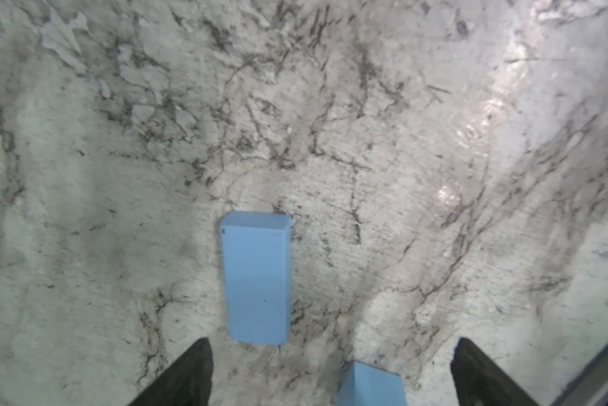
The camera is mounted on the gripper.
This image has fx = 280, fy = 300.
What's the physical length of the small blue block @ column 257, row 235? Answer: 0.061 metres
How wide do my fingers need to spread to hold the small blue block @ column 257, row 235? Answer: 0.029 metres
